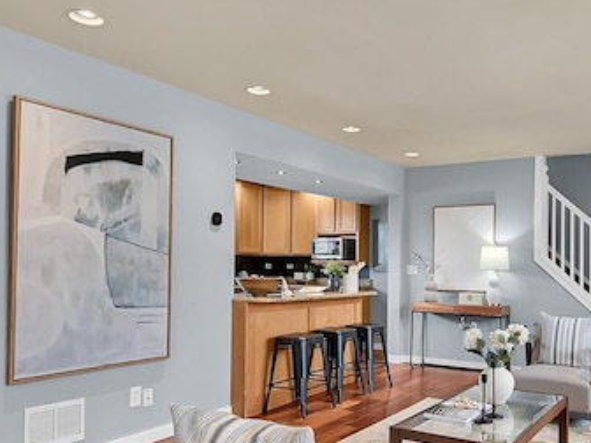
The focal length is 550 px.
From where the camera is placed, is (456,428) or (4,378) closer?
(456,428)

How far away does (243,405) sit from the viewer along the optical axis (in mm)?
4523

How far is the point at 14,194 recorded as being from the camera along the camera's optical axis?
10.6 feet

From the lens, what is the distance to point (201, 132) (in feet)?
14.2

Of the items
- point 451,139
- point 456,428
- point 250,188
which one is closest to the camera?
point 456,428

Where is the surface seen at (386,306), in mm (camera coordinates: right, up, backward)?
(1273, -1191, -7442)

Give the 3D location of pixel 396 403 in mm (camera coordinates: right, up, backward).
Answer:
(914, -1641, -4739)

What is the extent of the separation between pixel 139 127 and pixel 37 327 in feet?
4.64

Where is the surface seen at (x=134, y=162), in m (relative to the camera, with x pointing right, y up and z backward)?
(-1.00, 0.36, -3.80)

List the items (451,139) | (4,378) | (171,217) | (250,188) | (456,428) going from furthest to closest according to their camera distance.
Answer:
(250,188) > (451,139) > (171,217) > (4,378) > (456,428)

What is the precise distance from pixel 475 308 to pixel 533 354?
1.61 meters

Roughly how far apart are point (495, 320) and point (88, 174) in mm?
4605

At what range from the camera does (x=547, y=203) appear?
6.05 meters

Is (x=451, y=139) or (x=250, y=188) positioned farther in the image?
(x=250, y=188)

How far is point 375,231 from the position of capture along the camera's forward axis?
316 inches

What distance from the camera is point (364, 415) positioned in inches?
172

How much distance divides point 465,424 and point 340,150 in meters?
3.61

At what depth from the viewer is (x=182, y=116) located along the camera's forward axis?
419cm

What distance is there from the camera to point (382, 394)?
5.10 metres

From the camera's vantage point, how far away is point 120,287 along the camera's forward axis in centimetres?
366

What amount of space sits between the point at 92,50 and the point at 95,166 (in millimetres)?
667

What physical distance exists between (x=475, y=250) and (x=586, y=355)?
244 centimetres

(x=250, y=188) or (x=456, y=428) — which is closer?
(x=456, y=428)
